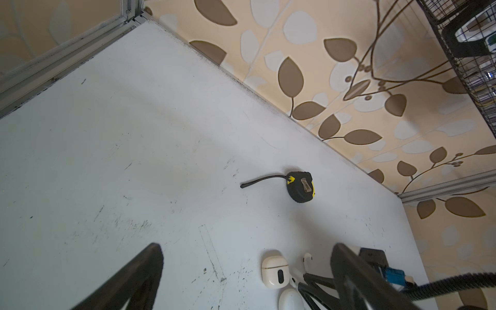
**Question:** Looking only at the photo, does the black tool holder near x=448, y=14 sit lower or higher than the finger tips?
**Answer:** Higher.

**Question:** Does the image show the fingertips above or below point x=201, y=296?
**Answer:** Above.

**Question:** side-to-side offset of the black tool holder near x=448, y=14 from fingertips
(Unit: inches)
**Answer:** Right 11.2 in.

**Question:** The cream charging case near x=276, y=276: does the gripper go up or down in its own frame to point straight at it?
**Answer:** Down.

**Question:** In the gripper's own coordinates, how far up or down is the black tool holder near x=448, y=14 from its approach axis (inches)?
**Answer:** Up 5.7 in.

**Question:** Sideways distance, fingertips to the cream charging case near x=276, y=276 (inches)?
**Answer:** Right 2.0 in.

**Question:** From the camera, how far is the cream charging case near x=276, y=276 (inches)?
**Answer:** Around 11.6 in.

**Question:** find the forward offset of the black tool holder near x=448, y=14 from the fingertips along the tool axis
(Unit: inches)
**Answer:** Around 9.2 in.

